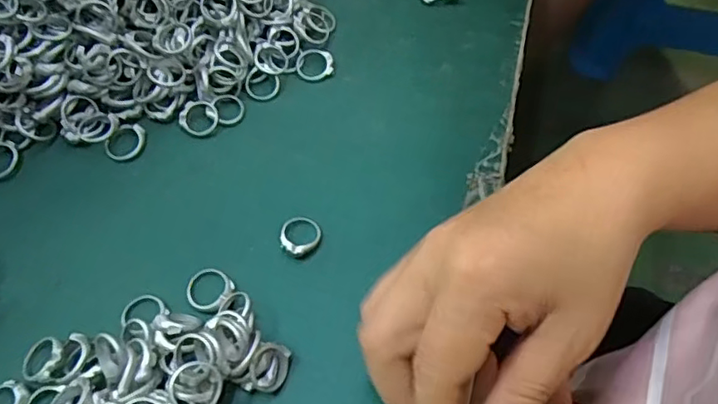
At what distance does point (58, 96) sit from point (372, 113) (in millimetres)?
172

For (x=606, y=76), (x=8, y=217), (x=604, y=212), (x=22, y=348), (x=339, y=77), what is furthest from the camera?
(x=606, y=76)

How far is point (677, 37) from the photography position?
1107 mm

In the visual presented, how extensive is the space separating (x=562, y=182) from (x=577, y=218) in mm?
18

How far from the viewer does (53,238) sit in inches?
11.69

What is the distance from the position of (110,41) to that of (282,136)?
4.14 inches

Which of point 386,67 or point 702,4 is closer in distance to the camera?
point 386,67

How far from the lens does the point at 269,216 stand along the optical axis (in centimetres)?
30.0

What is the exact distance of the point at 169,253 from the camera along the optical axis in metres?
0.291

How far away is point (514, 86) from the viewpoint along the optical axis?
34.4cm

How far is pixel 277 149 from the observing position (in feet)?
1.062

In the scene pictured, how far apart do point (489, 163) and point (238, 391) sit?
0.170 m

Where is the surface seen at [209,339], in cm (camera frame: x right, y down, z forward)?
(-6.2, 5.7, 24.5)

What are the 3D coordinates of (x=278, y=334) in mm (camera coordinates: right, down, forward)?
(-36, 60, 268)

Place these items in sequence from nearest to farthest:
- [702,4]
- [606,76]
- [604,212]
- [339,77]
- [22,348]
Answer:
[604,212], [22,348], [339,77], [606,76], [702,4]

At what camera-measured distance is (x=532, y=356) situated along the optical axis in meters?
0.218

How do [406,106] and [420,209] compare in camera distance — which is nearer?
[420,209]

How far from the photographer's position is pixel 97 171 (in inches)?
12.48

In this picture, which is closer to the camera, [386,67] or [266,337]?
[266,337]

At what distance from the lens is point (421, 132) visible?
0.329 meters

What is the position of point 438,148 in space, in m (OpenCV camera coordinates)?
(0.043, -0.029, 0.323)

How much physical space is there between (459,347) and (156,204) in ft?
0.587

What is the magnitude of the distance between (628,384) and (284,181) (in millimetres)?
192
